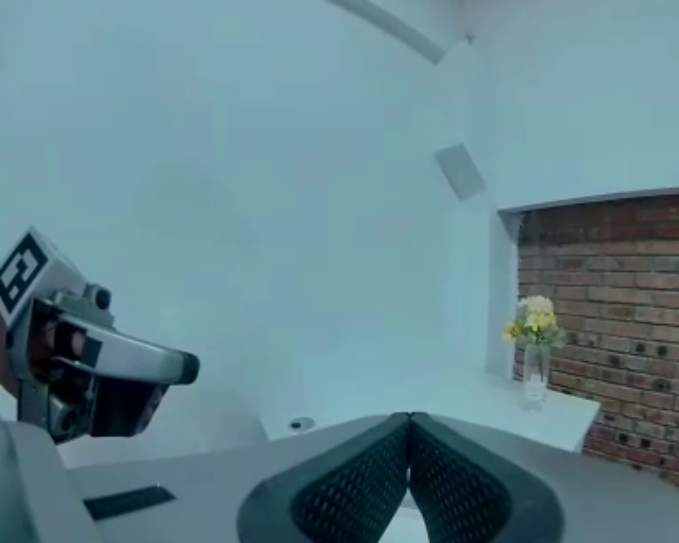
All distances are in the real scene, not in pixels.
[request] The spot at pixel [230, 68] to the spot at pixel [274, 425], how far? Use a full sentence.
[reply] From the spot at pixel [230, 68] to the spot at pixel [274, 425] it is 0.926 meters.
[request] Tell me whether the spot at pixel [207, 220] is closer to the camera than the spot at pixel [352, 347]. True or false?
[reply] true
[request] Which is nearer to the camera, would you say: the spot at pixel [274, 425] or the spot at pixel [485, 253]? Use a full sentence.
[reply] Of the two, the spot at pixel [274, 425] and the spot at pixel [485, 253], the one nearest the camera is the spot at pixel [274, 425].
